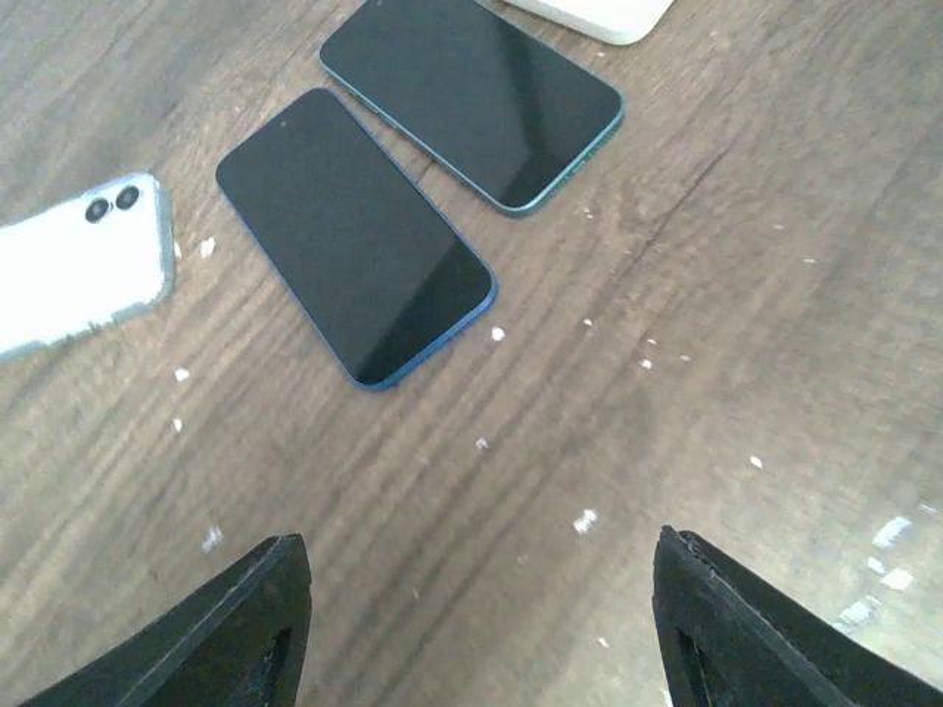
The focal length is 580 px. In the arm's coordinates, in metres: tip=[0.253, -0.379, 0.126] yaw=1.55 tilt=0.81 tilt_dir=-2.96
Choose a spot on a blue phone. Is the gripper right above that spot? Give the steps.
Blue phone: pixel (498, 106)
Spot straight below the gripper: (551, 568)
Error right in the image ≈ -0.011 m
Error up in the image ≈ 0.191 m
Image right, in the arm's axes = (cos(yaw), sin(yaw)) = (cos(1.55), sin(1.55)) = (0.021, 1.000)
Image up, in the arm's axes = (-sin(yaw), cos(yaw)) = (-1.000, 0.021)
Move = error right * image right + error up * image up = -0.011 * (0.021, 1.000) + 0.191 * (-1.000, 0.021) = (-0.191, -0.007) m
Goal = tip + move = (0.253, -0.379) + (-0.191, -0.007) = (0.062, -0.386) m
Distance to move = sqrt((-0.191)^2 + (-0.007)^2) = 0.191 m
Lined up (within 0.02 m)? 0.191 >= 0.02, so no
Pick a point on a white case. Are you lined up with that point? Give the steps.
White case: pixel (77, 276)
Spot straight below the gripper: (551, 568)
Error right in the image ≈ -0.220 m
Error up in the image ≈ 0.134 m
Image right, in the arm's axes = (cos(yaw), sin(yaw)) = (cos(1.55), sin(1.55)) = (0.021, 1.000)
Image up, in the arm's axes = (-sin(yaw), cos(yaw)) = (-1.000, 0.021)
Move = error right * image right + error up * image up = -0.220 * (0.021, 1.000) + 0.134 * (-1.000, 0.021) = (-0.139, -0.217) m
Goal = tip + move = (0.253, -0.379) + (-0.139, -0.217) = (0.114, -0.596) m
Distance to move = sqrt((-0.139)^2 + (-0.217)^2) = 0.258 m
Lined up (within 0.02 m)? 0.258 >= 0.02, so no
